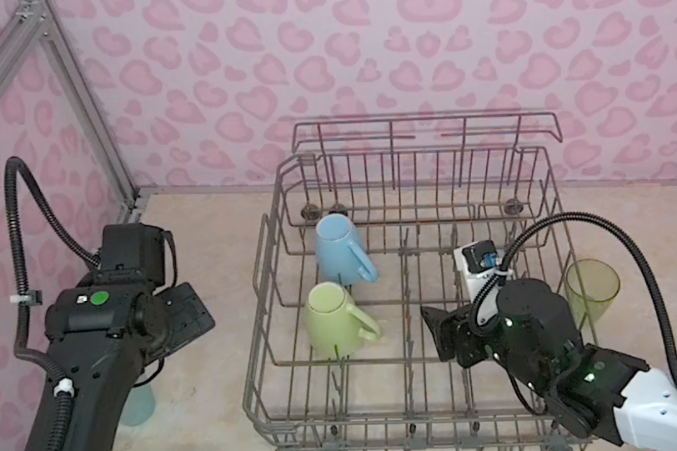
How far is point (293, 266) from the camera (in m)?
1.101
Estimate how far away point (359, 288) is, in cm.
104.9
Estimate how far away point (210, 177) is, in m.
1.238
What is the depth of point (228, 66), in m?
1.059
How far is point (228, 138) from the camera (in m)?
1.171
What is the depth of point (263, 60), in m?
1.056
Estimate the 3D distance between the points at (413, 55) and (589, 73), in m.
0.306
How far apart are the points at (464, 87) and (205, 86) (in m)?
0.452
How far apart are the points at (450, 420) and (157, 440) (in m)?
0.430
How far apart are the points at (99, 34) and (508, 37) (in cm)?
65.9
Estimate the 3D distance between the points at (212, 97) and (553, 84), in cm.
60.0
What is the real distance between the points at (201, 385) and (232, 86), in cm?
51.0
